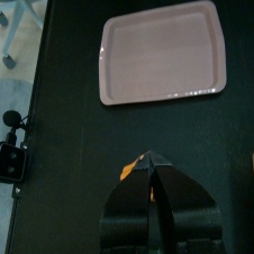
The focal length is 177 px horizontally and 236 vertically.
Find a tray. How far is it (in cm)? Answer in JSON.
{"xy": [161, 56], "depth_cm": 34.0}
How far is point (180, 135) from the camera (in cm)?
29.0
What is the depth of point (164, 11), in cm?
36.6
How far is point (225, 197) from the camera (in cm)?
25.2
